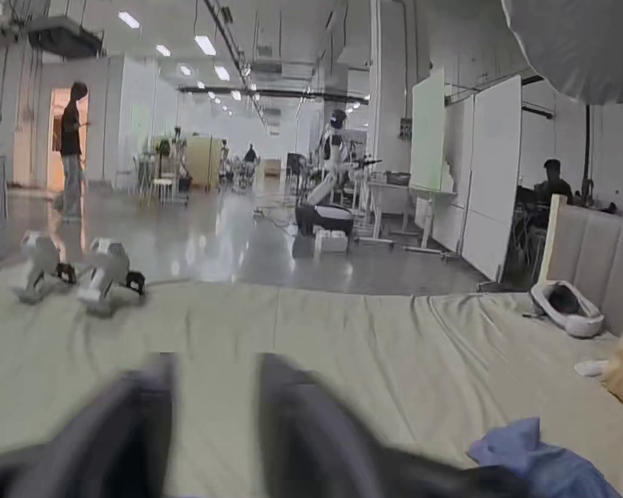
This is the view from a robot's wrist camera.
(1) the depth at the spot at (105,87)?
Solution: approx. 560 cm
(2) How far into the scene is the spot at (220,232), counting from the camera?
Solution: approx. 407 cm
(3) If I'm looking through this camera, how far away is the spot at (442,44)?
Solution: approx. 605 cm
(4) What distance separates the spot at (229,136) from the camera?
Solution: approx. 693 cm
(5) how far away is the spot at (299,137) from the camera in this shot
Solution: approx. 703 cm
(6) Along the viewing direction, how far away is the spot at (92,141)?
Solution: approx. 586 cm
(7) I want to know how far the spot at (181,28) is from the camera.
Solution: approx. 602 cm
